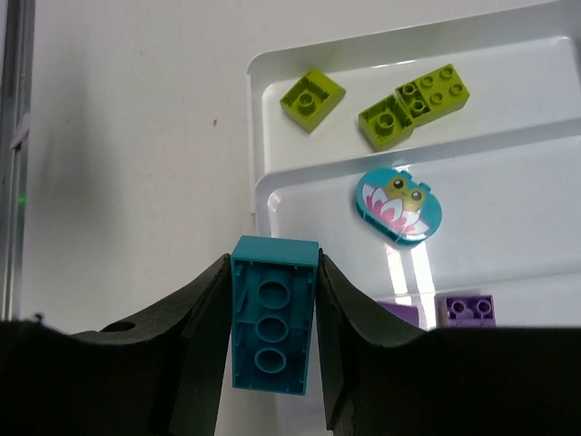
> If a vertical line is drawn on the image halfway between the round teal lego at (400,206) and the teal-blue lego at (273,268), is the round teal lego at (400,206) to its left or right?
right
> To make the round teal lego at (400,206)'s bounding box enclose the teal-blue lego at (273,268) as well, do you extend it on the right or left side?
left
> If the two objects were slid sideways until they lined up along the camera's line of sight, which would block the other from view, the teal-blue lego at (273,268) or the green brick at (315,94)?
the teal-blue lego
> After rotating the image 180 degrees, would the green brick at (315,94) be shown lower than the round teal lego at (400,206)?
yes
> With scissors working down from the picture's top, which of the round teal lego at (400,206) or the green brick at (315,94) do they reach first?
the green brick
